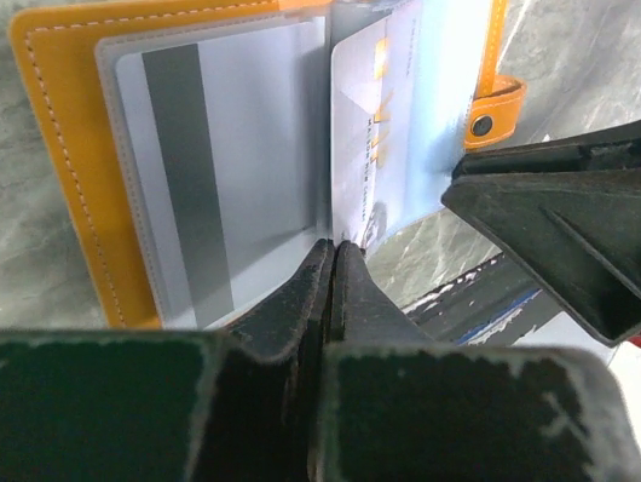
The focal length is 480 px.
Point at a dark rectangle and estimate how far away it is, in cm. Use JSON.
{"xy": [172, 69], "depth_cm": 10.5}
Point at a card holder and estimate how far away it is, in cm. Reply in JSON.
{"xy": [53, 40], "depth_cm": 9.1}
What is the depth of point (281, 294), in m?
0.10
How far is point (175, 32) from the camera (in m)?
0.10
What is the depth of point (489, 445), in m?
0.03
